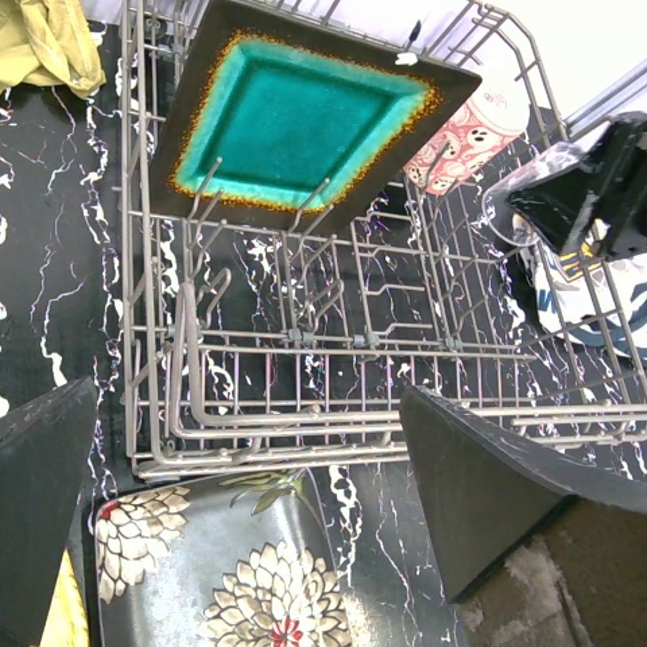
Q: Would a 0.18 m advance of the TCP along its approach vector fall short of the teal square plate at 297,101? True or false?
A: True.
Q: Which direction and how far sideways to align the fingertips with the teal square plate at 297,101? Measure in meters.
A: Right: 0.029 m.
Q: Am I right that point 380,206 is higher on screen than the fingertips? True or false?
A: True.
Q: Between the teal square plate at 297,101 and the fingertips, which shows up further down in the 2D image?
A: The fingertips.
